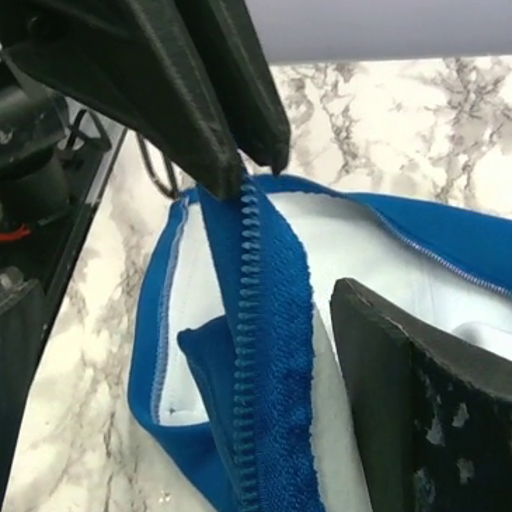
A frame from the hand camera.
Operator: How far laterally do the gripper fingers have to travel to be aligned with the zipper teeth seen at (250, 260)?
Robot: From here, 0.6 inches right.
